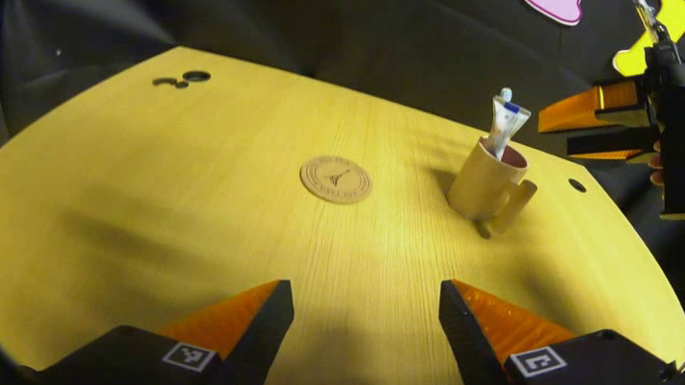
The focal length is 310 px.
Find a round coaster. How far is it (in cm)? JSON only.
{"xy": [336, 180], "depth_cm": 36.8}
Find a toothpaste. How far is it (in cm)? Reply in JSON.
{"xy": [503, 125], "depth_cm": 34.1}
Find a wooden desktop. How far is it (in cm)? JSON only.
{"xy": [143, 203], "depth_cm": 23.8}
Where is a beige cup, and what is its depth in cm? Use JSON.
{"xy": [488, 185], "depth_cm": 35.7}
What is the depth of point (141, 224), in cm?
21.8
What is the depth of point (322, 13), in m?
0.503
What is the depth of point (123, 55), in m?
0.491
